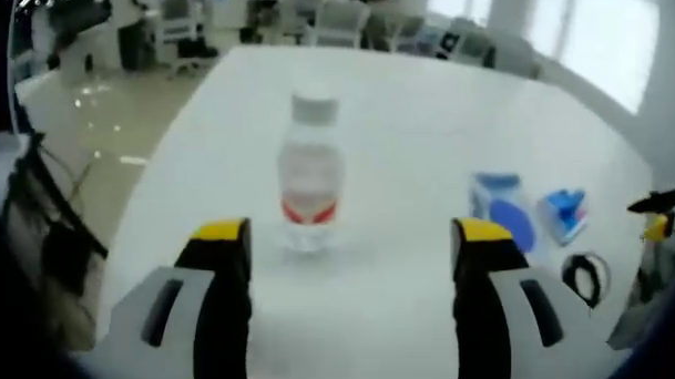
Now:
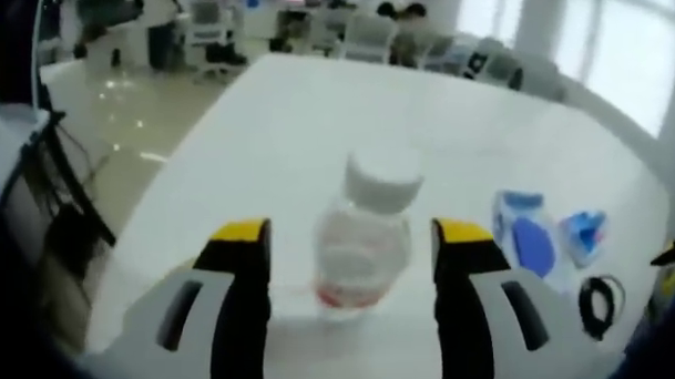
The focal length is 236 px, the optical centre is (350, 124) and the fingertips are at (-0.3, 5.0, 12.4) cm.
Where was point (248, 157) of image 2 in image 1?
[225, 154]
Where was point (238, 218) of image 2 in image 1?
[217, 218]
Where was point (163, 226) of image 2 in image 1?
[150, 231]
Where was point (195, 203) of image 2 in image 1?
[178, 204]
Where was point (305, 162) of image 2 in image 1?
[282, 154]
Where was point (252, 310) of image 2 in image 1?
[232, 307]
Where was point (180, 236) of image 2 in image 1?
[166, 238]
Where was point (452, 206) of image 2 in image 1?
[428, 190]
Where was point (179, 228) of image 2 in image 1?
[164, 231]
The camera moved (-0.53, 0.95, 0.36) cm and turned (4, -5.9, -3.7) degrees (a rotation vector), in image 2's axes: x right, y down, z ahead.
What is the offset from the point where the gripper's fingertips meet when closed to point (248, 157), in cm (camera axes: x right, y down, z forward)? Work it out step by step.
Same point in image 1: (225, 154)
Lens distortion: too large to triangulate
Estimated depth ≈ 33.7 cm
Right of the camera ≈ -15.6 cm
Down from the camera ≈ 5.1 cm
From the fingertips = (right, down, depth) − fingertips = (-15.6, 5.1, 33.7) − (-0.3, 5.0, 12.4) = (-15.3, 0.1, 21.3) cm
Between the fingers? no
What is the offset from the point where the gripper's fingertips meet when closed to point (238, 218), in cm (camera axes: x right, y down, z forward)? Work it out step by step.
Same point in image 1: (217, 218)
Lens distortion: too large to triangulate
Estimated depth ≈ 23.8 cm
Right of the camera ≈ -13.0 cm
Down from the camera ≈ 11.0 cm
From the fingertips = (right, down, depth) − fingertips = (-13.0, 11.0, 23.8) − (-0.3, 5.0, 12.4) = (-12.7, 6.0, 11.4) cm
Between the fingers? no
